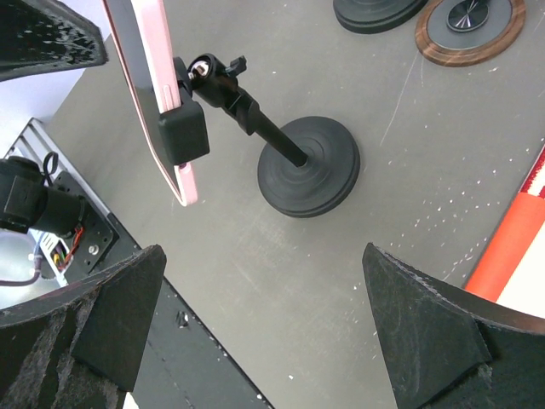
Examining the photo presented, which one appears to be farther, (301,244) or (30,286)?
(30,286)

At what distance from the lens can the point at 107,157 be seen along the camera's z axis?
1.721 ft

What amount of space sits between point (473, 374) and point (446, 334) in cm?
1.1

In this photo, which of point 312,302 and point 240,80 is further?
point 240,80

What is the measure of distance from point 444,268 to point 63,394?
0.917 feet

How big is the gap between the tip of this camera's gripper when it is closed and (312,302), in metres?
0.19

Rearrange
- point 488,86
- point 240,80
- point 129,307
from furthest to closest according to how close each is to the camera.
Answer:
point 240,80 → point 488,86 → point 129,307

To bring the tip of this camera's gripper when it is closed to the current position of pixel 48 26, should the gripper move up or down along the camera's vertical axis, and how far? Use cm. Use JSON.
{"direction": "up", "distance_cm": 8.3}

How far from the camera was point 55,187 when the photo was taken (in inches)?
21.22

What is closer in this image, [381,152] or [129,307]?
[129,307]

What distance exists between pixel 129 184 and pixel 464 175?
422 millimetres

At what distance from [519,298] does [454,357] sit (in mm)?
221

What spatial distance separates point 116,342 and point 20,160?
425 mm

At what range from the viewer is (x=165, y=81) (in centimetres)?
17.1

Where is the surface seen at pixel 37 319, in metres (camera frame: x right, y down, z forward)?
(-0.050, 0.024, 0.070)

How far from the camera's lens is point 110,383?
9.9 cm

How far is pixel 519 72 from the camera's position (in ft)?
0.97

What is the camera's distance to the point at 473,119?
30.2 cm

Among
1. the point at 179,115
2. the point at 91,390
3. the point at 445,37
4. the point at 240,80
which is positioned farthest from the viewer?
the point at 240,80

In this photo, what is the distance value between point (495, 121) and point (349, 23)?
7.67 inches

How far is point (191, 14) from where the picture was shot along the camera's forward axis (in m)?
0.54

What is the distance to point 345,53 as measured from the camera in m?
0.38

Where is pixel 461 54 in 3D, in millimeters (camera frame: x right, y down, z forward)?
(180, -145, 315)

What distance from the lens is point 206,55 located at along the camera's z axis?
226mm

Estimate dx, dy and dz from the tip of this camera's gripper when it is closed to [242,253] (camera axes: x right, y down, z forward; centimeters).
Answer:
(-2.9, 3.1, 21.9)

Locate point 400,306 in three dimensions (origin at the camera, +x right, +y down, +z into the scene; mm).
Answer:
(42, 32, 108)

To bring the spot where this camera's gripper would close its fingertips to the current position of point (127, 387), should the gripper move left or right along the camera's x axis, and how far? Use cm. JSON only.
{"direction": "left", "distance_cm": 4.5}
